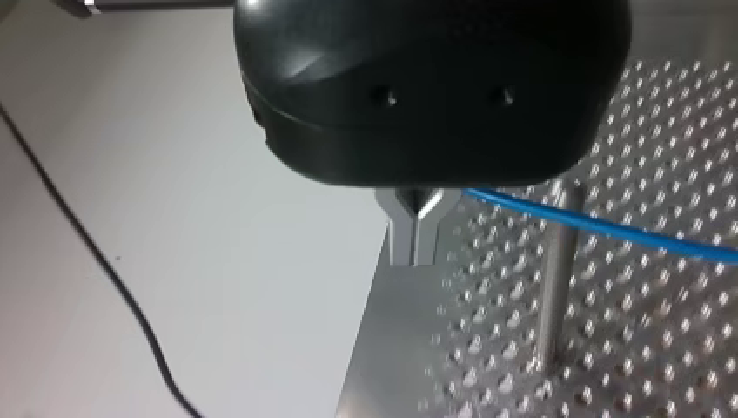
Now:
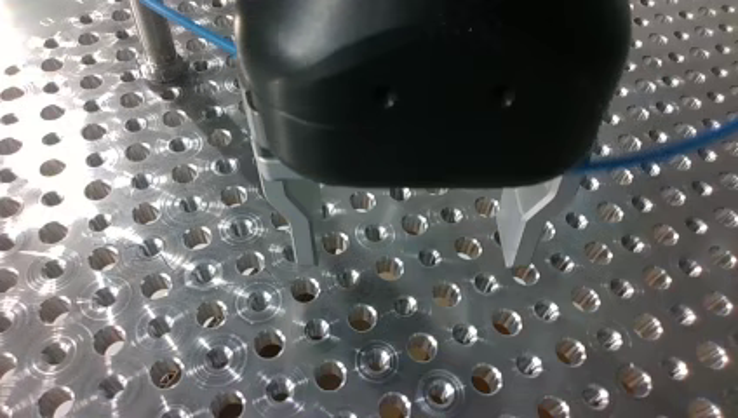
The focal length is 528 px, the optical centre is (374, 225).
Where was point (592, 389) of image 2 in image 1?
out of view
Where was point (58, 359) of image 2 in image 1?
out of view
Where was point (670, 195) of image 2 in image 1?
out of view
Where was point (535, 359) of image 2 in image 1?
out of view
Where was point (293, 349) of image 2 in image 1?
out of view
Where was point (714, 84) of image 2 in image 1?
out of view
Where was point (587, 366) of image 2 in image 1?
out of view
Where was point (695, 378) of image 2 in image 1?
out of view
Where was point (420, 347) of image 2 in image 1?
out of view
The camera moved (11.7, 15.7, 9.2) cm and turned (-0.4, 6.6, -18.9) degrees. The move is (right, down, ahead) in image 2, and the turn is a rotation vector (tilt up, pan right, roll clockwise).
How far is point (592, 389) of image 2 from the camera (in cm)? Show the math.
Match in image 1: out of view, so can't triangulate
Estimated depth ≈ 15.4 cm
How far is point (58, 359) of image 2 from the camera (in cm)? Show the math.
Match in image 1: out of view, so can't triangulate
Estimated depth ≈ 14.7 cm
